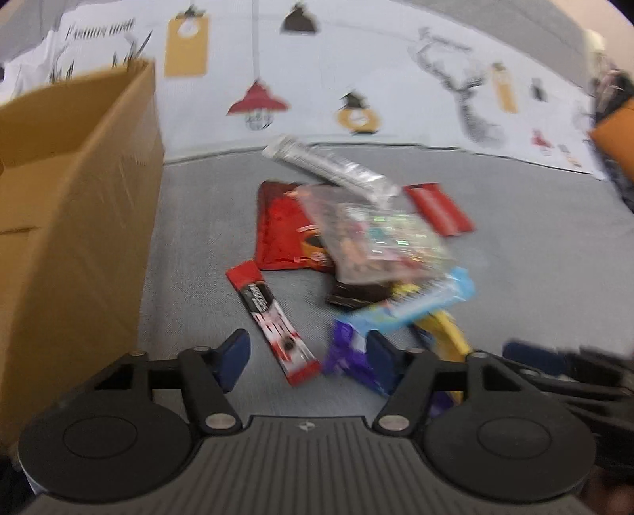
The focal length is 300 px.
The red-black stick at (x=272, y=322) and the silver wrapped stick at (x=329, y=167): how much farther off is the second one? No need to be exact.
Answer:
10 centimetres
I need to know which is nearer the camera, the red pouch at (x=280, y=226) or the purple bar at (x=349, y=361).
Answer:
the purple bar
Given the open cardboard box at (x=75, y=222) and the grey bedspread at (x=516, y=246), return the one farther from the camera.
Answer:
the grey bedspread
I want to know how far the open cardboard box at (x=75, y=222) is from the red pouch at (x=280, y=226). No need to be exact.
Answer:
18 centimetres
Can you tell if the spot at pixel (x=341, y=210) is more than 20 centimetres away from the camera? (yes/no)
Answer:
yes
